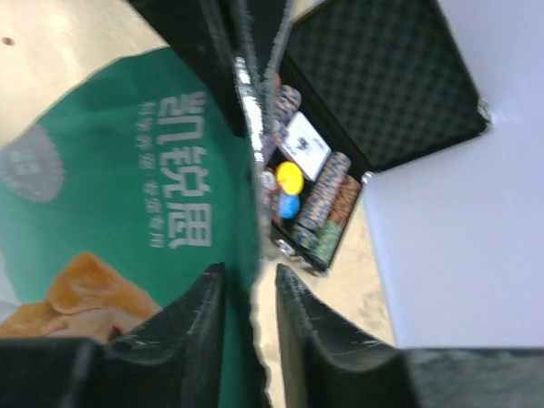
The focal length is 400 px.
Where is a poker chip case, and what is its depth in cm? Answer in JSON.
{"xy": [393, 107], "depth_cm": 60.2}
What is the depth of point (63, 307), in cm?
18.9
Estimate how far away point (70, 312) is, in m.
0.185
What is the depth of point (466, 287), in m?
0.707
